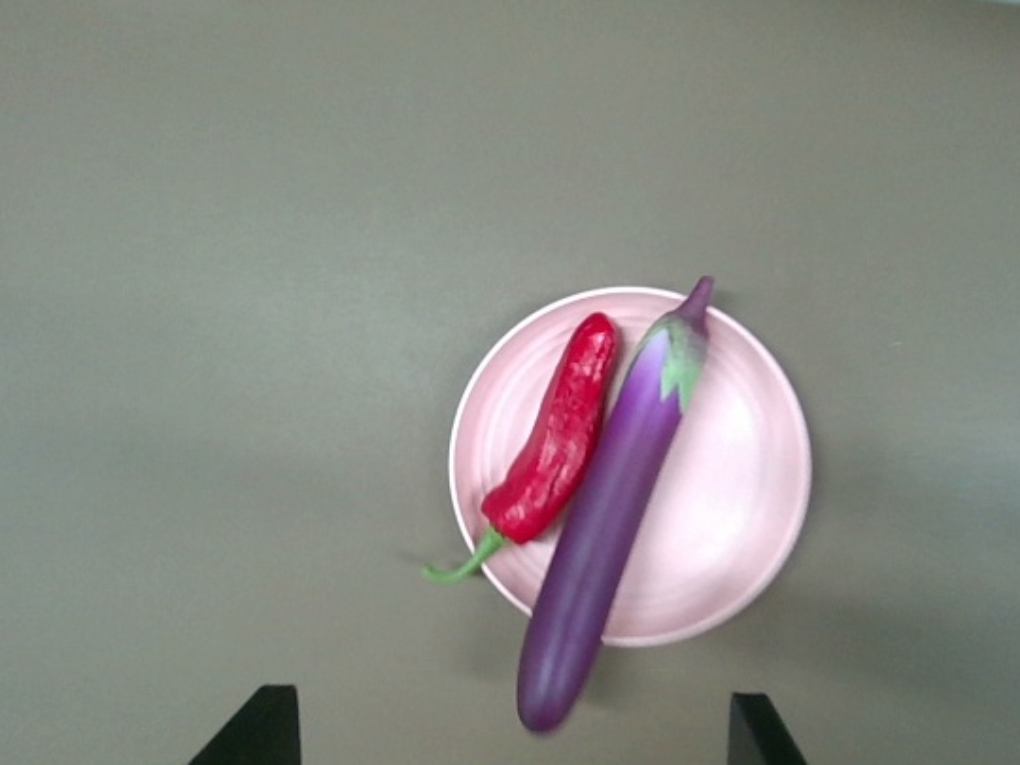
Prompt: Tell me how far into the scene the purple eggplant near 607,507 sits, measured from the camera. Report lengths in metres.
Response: 0.376 metres

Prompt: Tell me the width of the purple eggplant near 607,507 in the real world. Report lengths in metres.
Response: 0.034 metres

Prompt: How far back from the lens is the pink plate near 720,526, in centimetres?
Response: 41.7 centimetres

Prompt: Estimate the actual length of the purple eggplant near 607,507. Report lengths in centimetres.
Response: 23.9 centimetres

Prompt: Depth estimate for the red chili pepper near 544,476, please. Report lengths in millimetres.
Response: 395 millimetres

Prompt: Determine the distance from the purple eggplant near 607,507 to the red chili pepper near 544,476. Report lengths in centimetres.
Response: 4.1 centimetres

